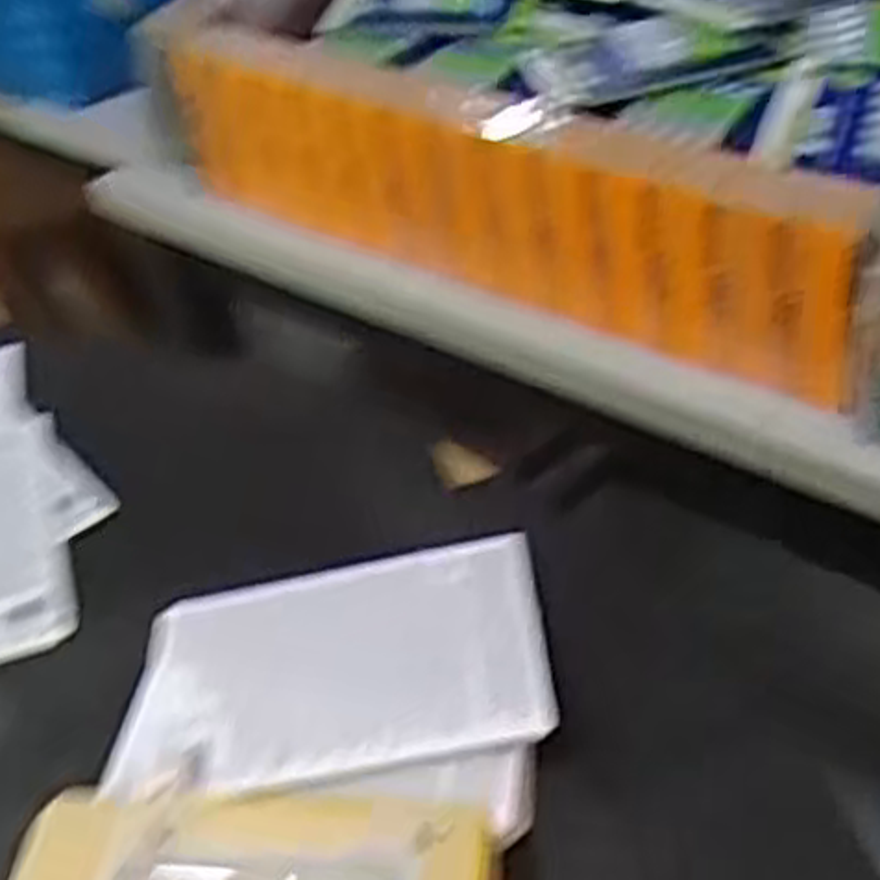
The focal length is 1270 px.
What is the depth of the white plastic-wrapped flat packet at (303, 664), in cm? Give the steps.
Opposite edges: (101, 777), (556, 696)
Actual size ≈ 19.9 cm
Apparent size = √((556 − 101)² + (777 − 696)²) = 462 px
Depth = focal length × actual size / apparent size = 1270 × 19.9 / 462 = 54.7 cm
